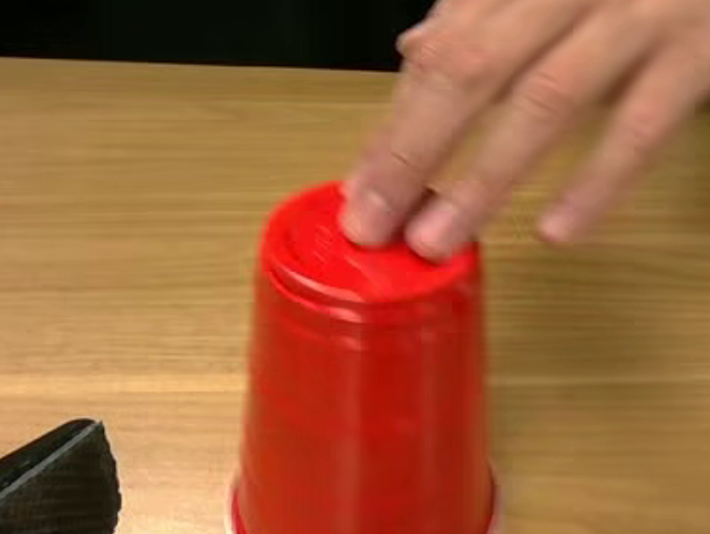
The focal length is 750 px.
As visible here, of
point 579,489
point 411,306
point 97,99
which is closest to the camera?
point 411,306

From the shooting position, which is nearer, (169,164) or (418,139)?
(418,139)

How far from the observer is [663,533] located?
0.853 feet

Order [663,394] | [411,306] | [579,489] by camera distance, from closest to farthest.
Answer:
[411,306] < [579,489] < [663,394]

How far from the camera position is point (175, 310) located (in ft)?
1.184

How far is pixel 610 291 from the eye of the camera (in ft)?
1.225

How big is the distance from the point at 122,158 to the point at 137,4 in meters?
0.225

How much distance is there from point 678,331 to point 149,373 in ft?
0.795

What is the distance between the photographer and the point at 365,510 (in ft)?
0.727

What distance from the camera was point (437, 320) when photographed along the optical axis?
199 millimetres

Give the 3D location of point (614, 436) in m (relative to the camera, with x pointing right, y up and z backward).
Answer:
(0.105, -0.069, -0.296)

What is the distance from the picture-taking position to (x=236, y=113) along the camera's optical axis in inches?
21.08

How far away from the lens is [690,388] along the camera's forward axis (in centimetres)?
31.7

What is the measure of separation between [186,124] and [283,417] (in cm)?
34.7

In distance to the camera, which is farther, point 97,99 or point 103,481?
point 97,99

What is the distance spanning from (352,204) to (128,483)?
0.468ft

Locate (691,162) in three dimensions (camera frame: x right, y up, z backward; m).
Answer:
(0.236, 0.073, -0.491)

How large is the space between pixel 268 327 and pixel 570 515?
0.138m

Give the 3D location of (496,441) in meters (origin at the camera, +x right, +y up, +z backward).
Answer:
(0.056, -0.069, -0.295)

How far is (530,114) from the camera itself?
19.6 centimetres

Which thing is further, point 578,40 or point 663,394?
point 663,394

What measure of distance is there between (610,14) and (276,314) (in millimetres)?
125

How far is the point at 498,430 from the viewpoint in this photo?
300 mm
